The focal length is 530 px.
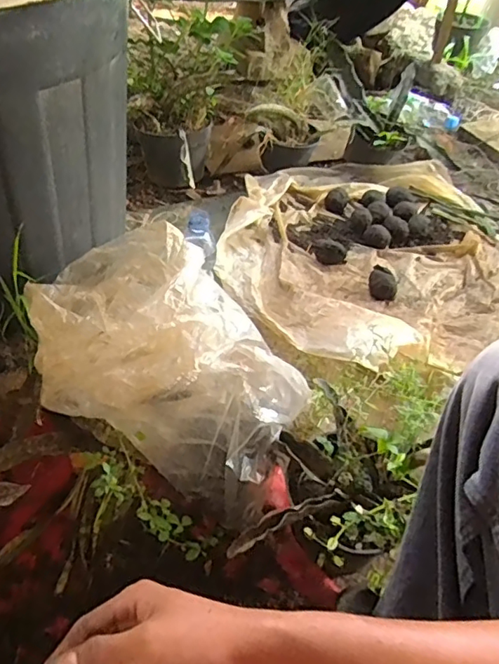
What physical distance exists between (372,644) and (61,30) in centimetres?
58.9

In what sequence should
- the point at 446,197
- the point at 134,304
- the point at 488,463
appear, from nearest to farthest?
the point at 488,463 → the point at 134,304 → the point at 446,197

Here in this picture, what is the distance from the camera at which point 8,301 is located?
2.118ft

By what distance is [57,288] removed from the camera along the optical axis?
0.657m

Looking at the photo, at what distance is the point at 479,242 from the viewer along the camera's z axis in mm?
1172

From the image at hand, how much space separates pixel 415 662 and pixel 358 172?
1205 millimetres

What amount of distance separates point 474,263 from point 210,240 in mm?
594

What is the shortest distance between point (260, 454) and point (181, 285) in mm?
228

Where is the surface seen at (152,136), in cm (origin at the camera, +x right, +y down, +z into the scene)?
(-22.1, -44.8, 116.6)

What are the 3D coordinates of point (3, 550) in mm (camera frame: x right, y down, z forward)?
(-299, 262, 647)

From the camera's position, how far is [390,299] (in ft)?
3.399

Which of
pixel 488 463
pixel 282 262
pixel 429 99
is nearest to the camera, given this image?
pixel 488 463

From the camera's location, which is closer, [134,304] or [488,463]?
[488,463]

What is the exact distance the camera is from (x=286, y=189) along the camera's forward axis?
1256mm

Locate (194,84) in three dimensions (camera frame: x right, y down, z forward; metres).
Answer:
(-0.126, -0.562, 1.156)

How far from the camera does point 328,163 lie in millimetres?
1427

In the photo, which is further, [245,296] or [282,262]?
[282,262]

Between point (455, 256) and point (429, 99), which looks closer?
point (455, 256)

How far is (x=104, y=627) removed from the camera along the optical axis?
0.349m

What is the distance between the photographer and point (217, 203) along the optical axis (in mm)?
1233

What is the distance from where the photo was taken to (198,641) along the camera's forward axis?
12.77 inches

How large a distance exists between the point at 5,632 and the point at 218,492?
277 mm

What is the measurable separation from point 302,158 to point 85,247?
72.2 cm
